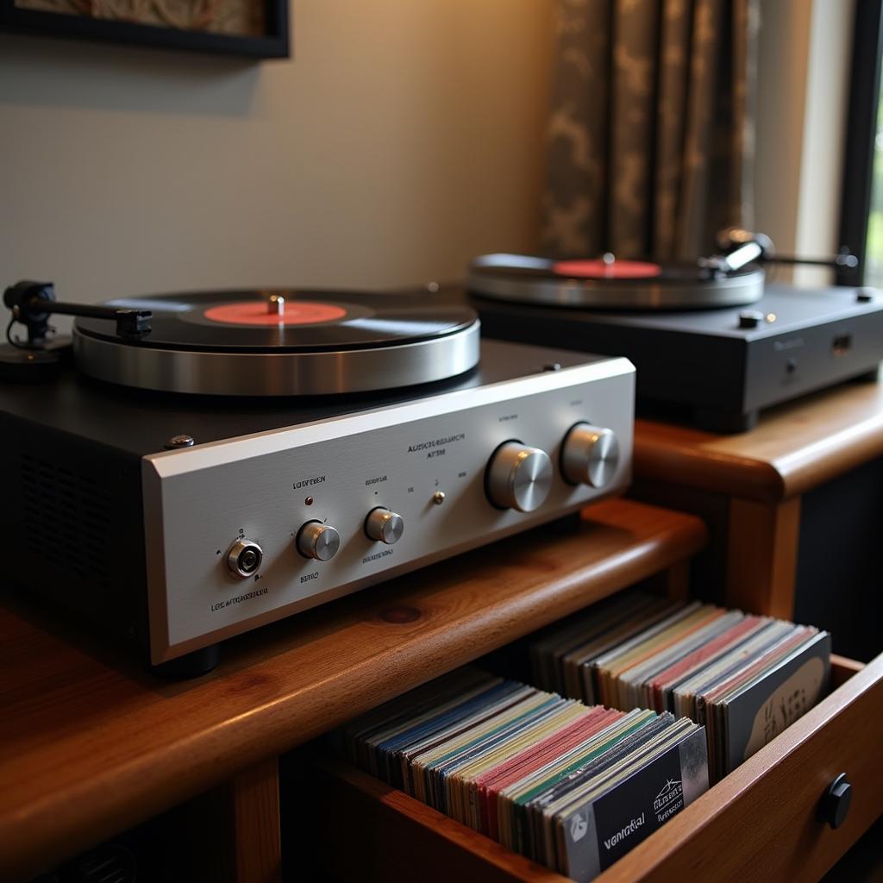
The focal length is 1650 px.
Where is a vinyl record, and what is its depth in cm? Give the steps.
Location: (283, 341)
Opposite edges: (74, 345), (477, 338)
Apparent span = sqrt((477 - 74)^2 + (345 - 338)^2) = 403 px
Actual span: about 29.3 cm
Distance = focal length * actual span / apparent span = 1650 * 29.3 / 403 = 120.0 cm
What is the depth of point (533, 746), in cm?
116.5
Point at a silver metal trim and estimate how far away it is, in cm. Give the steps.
Location: (278, 366)
Opposite edges: (80, 369), (476, 362)
Apparent span = sqrt((476 - 80)^2 + (369 - 362)^2) = 396 px
Actual span: about 28.0 cm
Distance = focal length * actual span / apparent span = 1650 * 28.0 / 396 = 116.7 cm
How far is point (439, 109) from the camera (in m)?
2.014
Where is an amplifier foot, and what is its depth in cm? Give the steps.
Location: (190, 664)
Opposite edges: (154, 673), (220, 654)
Apparent span = sqrt((220 - 154)^2 + (673 - 654)^2) = 69 px
Actual span: about 4.5 cm
Distance = focal length * actual span / apparent span = 1650 * 4.5 / 69 = 107.6 cm
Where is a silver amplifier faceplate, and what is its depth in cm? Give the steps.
Location: (347, 489)
Opposite edges: (149, 571), (633, 397)
Apparent span = sqrt((633 - 149)^2 + (571 - 397)^2) = 514 px
Actual span: about 35.0 cm
Distance = focal length * actual span / apparent span = 1650 * 35.0 / 514 = 112.4 cm
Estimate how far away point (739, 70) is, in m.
1.985
